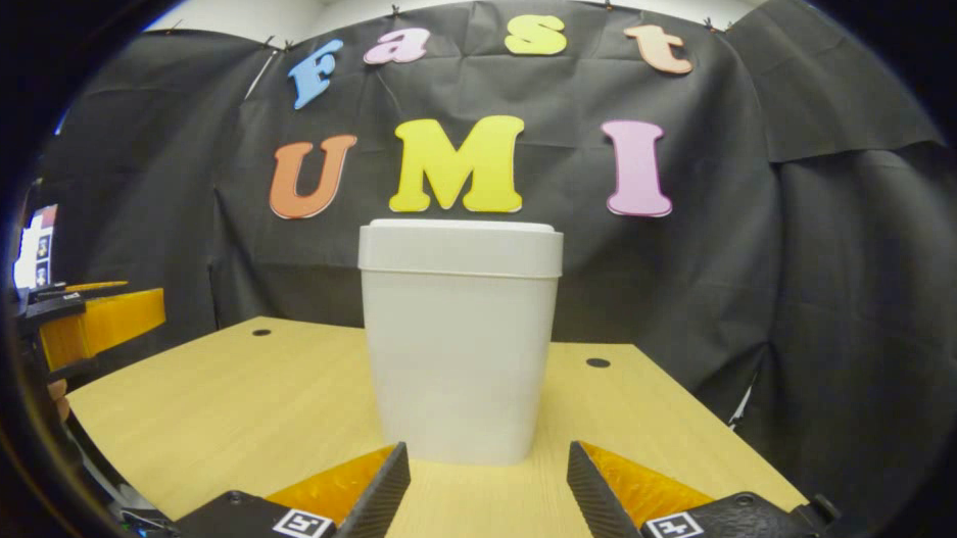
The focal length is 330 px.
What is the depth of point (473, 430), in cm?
33.6
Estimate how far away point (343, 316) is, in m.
0.860
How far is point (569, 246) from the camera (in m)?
0.750
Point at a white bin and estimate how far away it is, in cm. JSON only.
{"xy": [457, 274], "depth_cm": 28.7}
